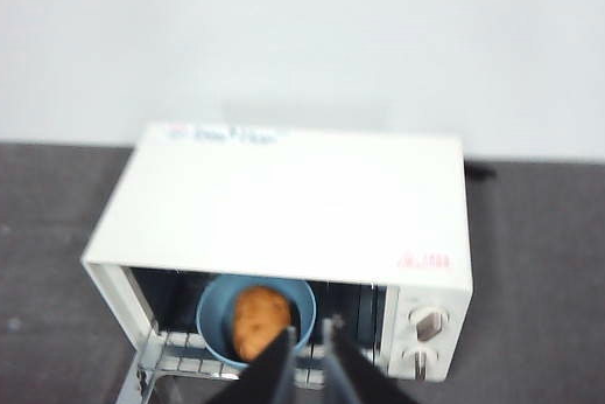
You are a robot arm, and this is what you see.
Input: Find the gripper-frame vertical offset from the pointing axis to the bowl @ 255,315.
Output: 18.3 cm down
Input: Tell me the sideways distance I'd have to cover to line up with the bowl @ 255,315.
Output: 5.6 cm left
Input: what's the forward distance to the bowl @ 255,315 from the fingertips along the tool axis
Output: ~33.3 cm
